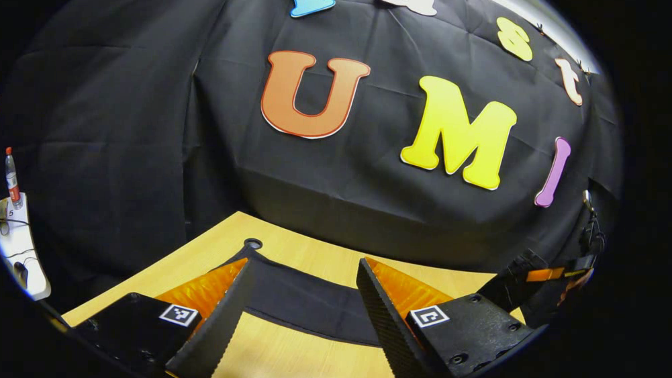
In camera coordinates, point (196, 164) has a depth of 66 centimetres.
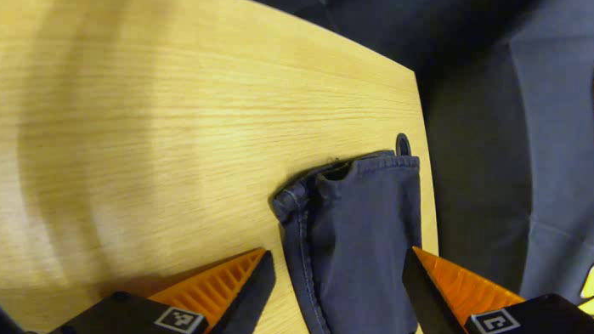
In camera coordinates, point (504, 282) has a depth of 37 centimetres.
